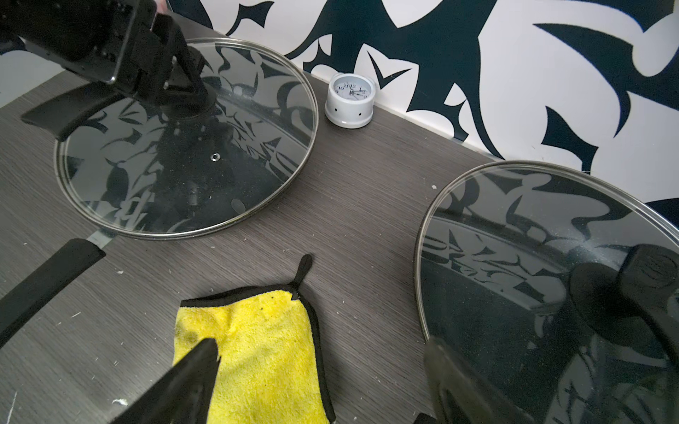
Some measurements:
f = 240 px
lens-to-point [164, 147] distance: 27.7 cm
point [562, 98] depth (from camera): 32.6 cm
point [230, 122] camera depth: 29.8 cm
